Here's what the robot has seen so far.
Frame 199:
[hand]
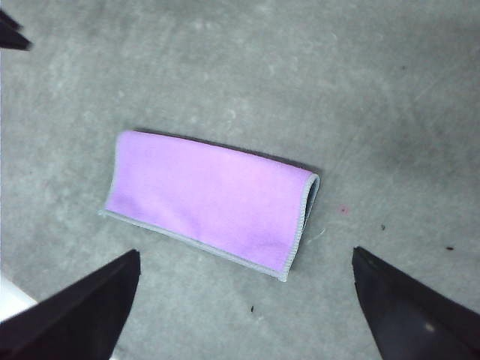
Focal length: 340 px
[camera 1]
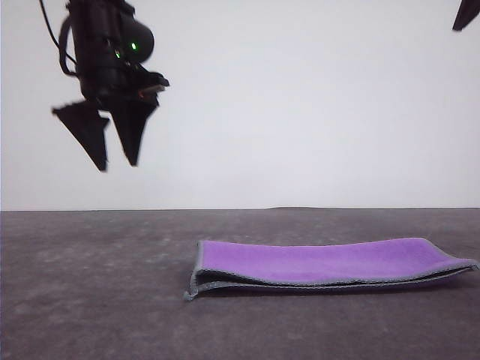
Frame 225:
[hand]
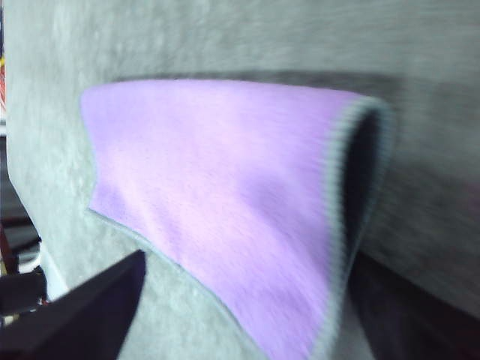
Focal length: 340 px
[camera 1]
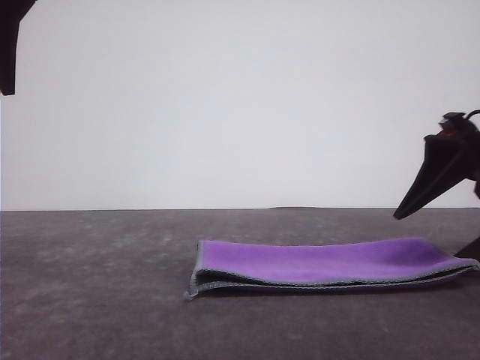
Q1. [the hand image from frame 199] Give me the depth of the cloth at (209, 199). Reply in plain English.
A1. Looks like 0.373 m.

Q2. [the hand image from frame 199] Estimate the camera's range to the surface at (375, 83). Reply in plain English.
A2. Around 0.326 m.

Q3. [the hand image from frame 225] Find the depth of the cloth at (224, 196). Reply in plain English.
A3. That's 0.166 m.

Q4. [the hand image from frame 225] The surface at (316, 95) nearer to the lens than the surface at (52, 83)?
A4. Yep.

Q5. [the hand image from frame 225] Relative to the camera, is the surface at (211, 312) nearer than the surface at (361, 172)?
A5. Nope.

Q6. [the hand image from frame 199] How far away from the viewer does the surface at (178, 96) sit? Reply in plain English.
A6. The camera is 0.418 m from the surface at (178, 96).

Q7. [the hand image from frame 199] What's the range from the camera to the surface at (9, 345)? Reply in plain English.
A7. Somewhere near 0.067 m.

